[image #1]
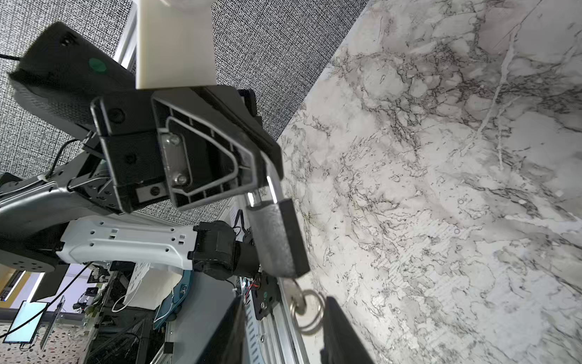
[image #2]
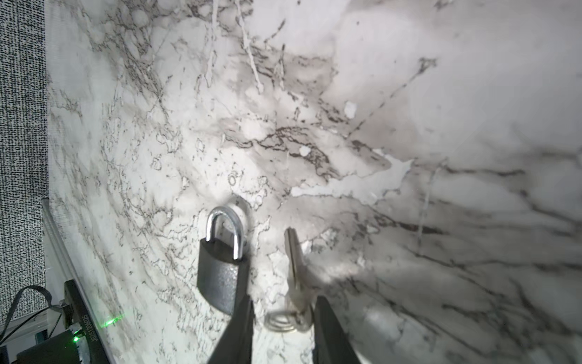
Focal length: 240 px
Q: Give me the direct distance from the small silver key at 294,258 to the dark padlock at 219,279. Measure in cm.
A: 4.5 centimetres
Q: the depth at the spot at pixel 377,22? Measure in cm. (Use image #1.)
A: 48.3 centimetres
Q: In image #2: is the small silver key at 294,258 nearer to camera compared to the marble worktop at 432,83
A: Nope
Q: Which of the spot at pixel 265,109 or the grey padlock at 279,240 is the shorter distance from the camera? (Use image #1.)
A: The grey padlock at 279,240
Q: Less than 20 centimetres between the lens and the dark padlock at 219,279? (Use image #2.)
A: Yep
